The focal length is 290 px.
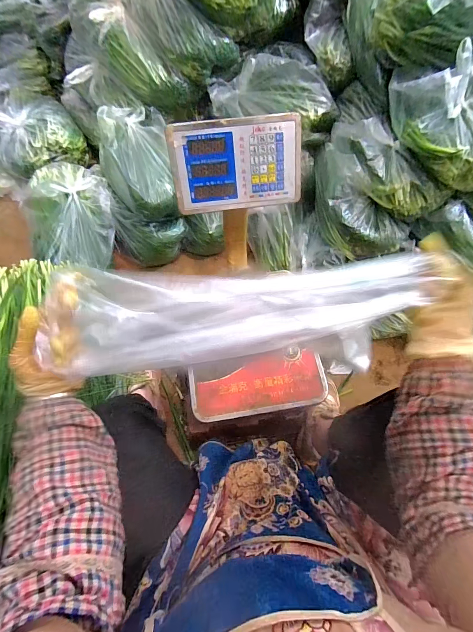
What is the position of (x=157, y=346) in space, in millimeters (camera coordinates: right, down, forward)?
(-97, 37, 355)

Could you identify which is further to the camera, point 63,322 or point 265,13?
point 265,13

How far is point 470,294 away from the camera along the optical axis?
78.3 centimetres

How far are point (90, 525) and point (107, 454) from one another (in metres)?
0.089

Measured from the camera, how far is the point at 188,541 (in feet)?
1.260

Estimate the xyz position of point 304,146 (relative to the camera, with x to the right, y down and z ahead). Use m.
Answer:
(0.207, -0.516, 0.874)

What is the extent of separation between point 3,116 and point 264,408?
1.336 metres

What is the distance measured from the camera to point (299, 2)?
3.227ft

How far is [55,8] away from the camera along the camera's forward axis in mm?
1104

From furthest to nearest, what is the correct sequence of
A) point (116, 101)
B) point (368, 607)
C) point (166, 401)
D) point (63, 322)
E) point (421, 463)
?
1. point (116, 101)
2. point (166, 401)
3. point (63, 322)
4. point (421, 463)
5. point (368, 607)

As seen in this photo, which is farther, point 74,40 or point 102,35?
point 74,40

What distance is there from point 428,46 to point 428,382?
31.97 inches

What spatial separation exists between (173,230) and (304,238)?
1.333ft

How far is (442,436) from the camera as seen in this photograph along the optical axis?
12.14 inches

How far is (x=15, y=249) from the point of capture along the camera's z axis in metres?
1.064

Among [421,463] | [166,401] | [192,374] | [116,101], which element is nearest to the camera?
[421,463]

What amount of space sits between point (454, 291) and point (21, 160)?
128.9 cm

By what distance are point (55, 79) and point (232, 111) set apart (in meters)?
0.885

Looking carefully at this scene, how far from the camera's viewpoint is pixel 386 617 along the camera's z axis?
221mm

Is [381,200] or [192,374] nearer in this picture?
[192,374]

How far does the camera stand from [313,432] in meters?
0.732

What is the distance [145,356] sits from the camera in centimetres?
35.8

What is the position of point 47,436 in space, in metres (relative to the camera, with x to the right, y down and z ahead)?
(-0.217, 0.138, 0.330)
